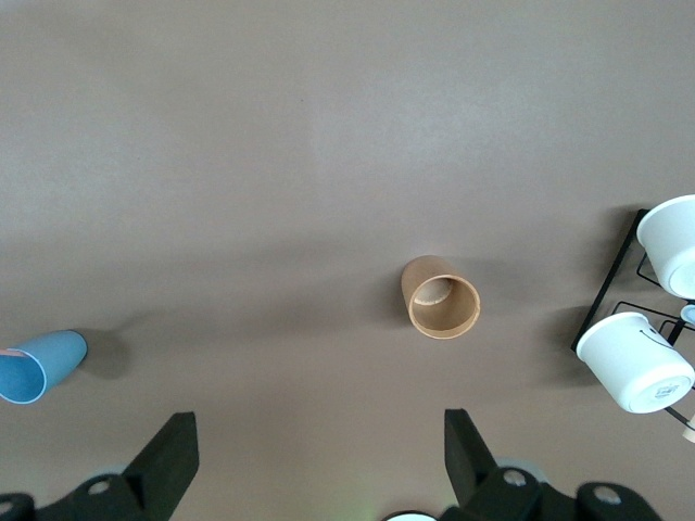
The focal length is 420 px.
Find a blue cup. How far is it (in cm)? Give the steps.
Location: (54, 353)
Opposite edges: (31, 339), (50, 387)
Size in the image = sqrt((50 - 31)**2 + (387 - 339)**2) = 52 px
Physical size ~ 7.2 cm
Distance = focal length * physical size / size in the image = 420 * 7.2 / 52 = 58.2 cm
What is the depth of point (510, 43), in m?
0.548
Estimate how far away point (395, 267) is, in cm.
61.3
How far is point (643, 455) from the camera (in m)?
0.661
